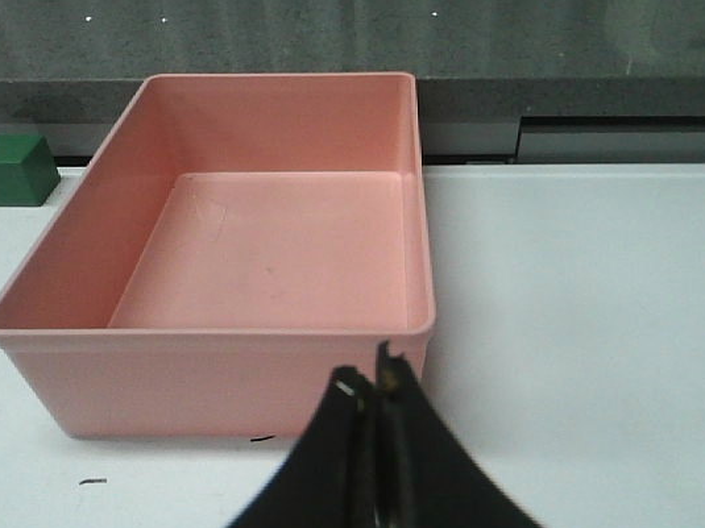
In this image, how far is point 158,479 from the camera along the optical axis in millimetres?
391

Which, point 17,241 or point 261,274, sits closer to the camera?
point 261,274

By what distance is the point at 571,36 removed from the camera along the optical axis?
0.649m

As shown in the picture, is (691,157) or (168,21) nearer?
(691,157)

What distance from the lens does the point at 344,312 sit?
48.7cm

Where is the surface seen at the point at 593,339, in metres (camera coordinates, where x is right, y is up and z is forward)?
(0.171, -0.053, 0.463)

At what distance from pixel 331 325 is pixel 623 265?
0.795 ft

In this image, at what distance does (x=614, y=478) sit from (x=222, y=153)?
43.3cm

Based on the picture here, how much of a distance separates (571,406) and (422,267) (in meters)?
0.140

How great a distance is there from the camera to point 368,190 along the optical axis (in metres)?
0.609

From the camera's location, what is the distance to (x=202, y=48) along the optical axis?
0.649m

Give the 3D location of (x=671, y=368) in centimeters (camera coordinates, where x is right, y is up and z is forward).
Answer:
(21.5, -7.0, 44.3)

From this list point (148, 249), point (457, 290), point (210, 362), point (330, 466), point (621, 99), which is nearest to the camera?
point (330, 466)

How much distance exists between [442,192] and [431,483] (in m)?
0.543

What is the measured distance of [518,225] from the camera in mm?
565

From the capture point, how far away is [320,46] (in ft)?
2.117

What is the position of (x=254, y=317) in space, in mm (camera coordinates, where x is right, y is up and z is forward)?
(-72, -40, 484)

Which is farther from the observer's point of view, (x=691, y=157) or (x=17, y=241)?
(x=691, y=157)

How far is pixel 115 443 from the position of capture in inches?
16.15

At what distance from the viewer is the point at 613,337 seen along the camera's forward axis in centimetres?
46.4

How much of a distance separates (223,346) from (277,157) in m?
0.316

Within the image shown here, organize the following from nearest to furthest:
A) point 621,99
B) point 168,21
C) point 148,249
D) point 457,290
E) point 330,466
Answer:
point 330,466 < point 457,290 < point 148,249 < point 621,99 < point 168,21
